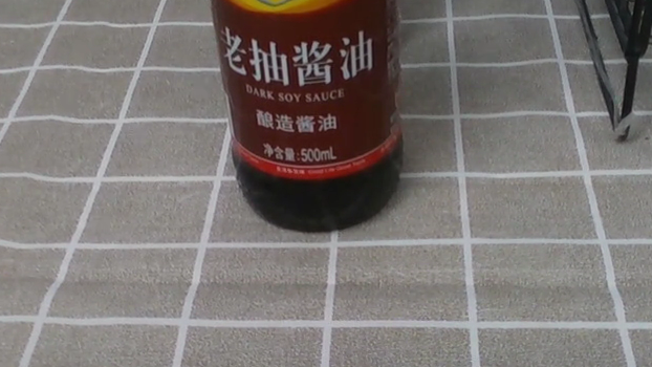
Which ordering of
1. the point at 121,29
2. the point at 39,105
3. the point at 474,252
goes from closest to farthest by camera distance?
the point at 474,252, the point at 39,105, the point at 121,29

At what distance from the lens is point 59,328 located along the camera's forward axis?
1.035 feet

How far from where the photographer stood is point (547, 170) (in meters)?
0.365

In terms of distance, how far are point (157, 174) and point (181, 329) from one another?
0.279 ft

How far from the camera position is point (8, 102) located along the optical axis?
42.2cm

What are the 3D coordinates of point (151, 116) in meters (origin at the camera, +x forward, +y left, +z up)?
(0.407, 0.074, 0.028)

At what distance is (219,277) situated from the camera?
1.081 ft

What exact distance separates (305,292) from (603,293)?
0.100 metres

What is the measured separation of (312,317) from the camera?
312mm

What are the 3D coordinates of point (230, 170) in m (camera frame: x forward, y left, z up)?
(0.376, 0.038, 0.005)

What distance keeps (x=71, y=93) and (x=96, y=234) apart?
97 mm

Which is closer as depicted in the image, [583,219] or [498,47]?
[583,219]

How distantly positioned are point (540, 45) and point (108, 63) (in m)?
0.198

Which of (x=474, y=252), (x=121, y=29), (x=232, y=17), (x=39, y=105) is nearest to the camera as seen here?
(x=232, y=17)

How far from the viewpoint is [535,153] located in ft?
1.224

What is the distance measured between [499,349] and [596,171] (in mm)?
99

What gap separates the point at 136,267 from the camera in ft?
1.101

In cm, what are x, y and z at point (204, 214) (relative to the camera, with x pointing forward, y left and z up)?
(35.6, 4.5, -1.2)

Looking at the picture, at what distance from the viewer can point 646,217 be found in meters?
0.341

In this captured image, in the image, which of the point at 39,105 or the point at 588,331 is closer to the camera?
the point at 588,331

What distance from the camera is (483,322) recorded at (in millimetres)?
306

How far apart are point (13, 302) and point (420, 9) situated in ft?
0.788

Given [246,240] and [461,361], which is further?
[246,240]
